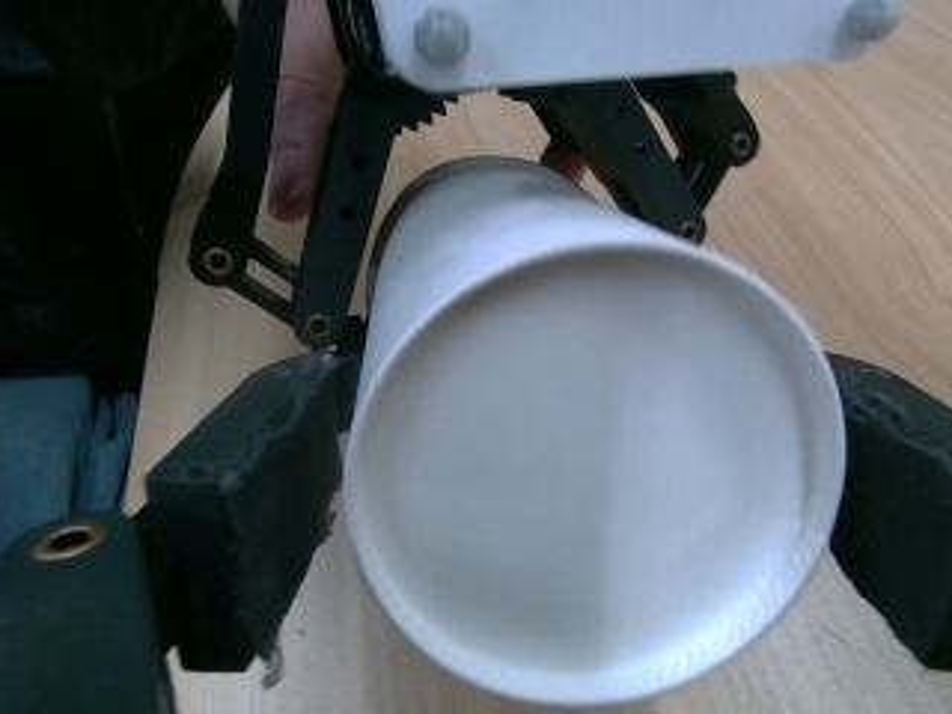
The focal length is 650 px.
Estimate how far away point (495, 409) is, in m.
0.069
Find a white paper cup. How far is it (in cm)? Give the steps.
Pixel: (596, 453)
Endpoints: (358, 404), (840, 482)
Apparent span = sqrt((840 - 358)^2 + (482 - 404)^2) = 488 px
Actual span: about 5.5 cm
Depth = focal length * actual span / apparent span = 650 * 5.5 / 488 = 7.3 cm
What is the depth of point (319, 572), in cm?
20.3
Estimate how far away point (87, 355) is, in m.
0.300
